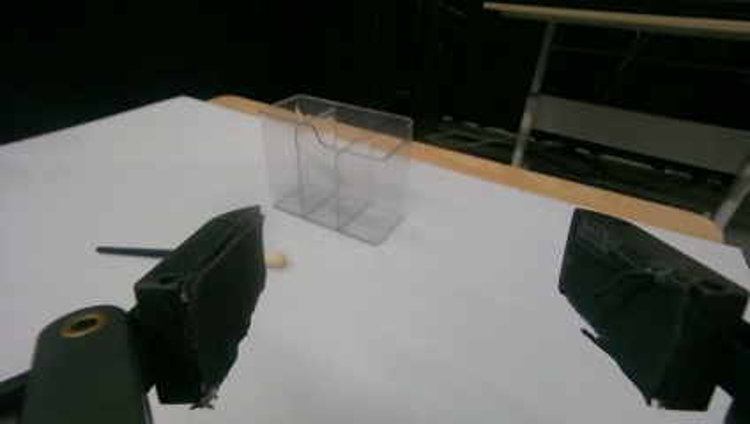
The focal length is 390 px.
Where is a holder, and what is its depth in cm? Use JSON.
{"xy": [338, 166], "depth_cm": 32.4}
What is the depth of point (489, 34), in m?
1.96
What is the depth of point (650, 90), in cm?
159.7
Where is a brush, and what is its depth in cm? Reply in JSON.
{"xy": [133, 253], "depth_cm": 32.6}
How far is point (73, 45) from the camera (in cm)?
104.3
